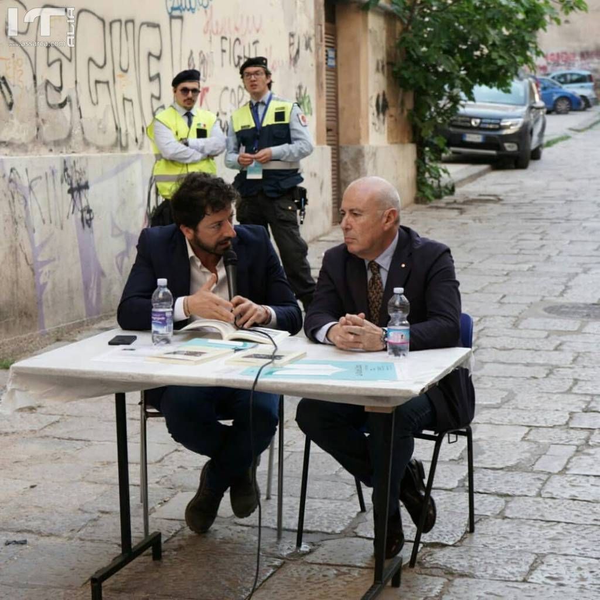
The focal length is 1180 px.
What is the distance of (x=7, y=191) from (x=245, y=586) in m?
4.55

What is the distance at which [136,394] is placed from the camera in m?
6.91

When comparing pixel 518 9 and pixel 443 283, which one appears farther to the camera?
pixel 518 9

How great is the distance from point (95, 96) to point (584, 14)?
35.6m

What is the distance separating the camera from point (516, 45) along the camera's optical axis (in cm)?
1627

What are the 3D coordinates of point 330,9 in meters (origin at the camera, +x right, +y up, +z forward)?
(0.38, 3.69, 14.98)

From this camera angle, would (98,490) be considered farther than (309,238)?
No

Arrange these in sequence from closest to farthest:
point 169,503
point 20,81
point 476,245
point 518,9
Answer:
point 169,503 → point 20,81 → point 476,245 → point 518,9

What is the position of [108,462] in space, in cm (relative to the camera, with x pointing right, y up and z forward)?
(-91, -77, 558)

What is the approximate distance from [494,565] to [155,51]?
6796mm

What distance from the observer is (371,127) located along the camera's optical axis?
50.7 feet

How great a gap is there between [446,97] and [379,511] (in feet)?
45.3

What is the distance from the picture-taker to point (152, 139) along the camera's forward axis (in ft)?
28.9

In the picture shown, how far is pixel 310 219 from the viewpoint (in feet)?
43.5

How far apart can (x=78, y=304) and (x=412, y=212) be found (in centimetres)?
813

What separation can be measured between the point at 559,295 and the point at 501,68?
7.07 metres

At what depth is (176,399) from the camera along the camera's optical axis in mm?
4340

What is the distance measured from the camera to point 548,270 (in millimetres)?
11289

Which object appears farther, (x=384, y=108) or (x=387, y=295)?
(x=384, y=108)

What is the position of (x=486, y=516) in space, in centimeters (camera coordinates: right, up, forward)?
(75, -87, 474)

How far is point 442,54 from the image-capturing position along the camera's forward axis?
16031 mm

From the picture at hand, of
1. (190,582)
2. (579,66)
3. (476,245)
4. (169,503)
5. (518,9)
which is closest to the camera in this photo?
(190,582)

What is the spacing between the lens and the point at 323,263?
4.56 meters
